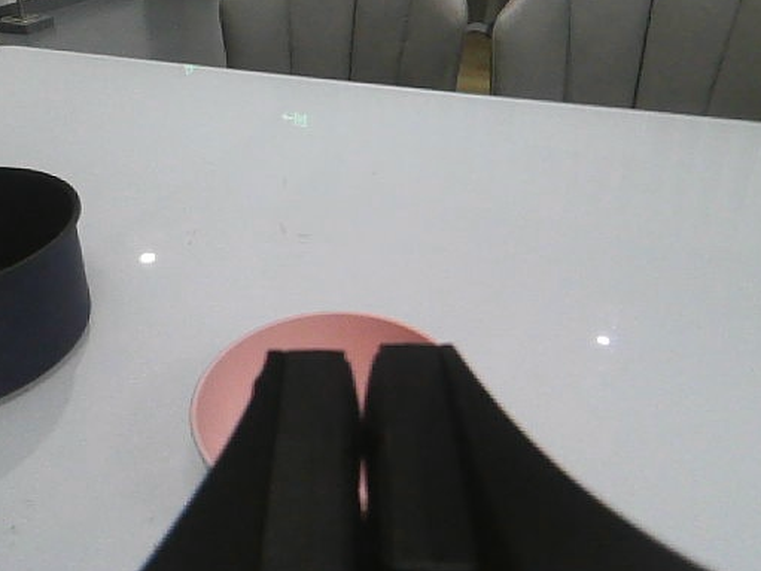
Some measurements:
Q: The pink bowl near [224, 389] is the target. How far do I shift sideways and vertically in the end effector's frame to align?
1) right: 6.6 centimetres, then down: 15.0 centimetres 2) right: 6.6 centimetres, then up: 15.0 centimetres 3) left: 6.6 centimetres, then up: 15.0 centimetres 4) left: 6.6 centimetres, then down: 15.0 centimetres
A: 4
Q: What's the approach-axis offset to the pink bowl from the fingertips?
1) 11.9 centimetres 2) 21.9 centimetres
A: 2
